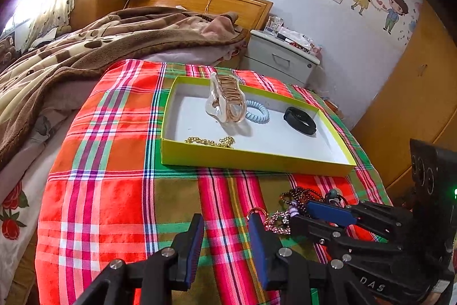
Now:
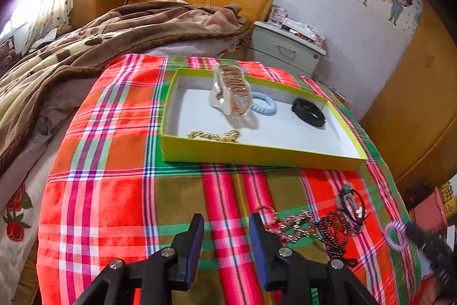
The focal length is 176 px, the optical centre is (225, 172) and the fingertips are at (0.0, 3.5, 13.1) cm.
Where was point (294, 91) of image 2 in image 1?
[287, 100]
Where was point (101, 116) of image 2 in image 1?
[102, 119]
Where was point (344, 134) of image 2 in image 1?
[334, 141]
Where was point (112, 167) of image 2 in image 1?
[113, 168]
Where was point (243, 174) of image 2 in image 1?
[237, 178]
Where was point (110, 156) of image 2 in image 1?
[110, 157]
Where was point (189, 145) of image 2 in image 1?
[187, 150]
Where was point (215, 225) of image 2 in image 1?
[210, 224]
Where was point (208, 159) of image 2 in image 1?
[204, 163]
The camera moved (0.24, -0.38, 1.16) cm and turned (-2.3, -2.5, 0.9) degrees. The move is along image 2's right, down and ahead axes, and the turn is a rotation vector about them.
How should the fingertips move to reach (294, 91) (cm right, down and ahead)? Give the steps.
Same point in image 1: (287, 100)
Lens distortion: too large to triangulate
Depth ≈ 26.7 cm
Right of the camera ≈ 12.0 cm
Down from the camera ≈ -14.3 cm
From the fingertips = (right, down, depth) - fingertips = (12.0, -14.3, 26.7) - (0.0, 3.5, 13.1) = (12.0, -17.8, 13.6) cm
Would closing now pinch that exact spot? no
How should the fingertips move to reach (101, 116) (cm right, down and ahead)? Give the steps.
Same point in image 1: (102, 119)
Lens distortion: noticeable, but triangulation still works here
Without the rotation = (102, 119) rotated by (2.3, 2.5, -0.9) degrees = (111, 115)
Shift in x = 111 - 101 = 10 px
Pixels from centre = 111 - 225 = -114 px
Depth = (focal length · move right - pixels from centre · move ahead) / shift = (176 · 0.24 - (-114) · 1.16) / 10 = (42.24 - (-132.24)) / 10 = 174.48 / 10 = 17.4 cm
Right of the camera ≈ -15.7 cm
Down from the camera ≈ -7.1 cm
From the fingertips = (right, down, depth) - fingertips = (-15.7, -7.1, 17.4) - (0.0, 3.5, 13.1) = (-15.7, -10.6, 4.3) cm
Would closing now pinch that exact spot? no
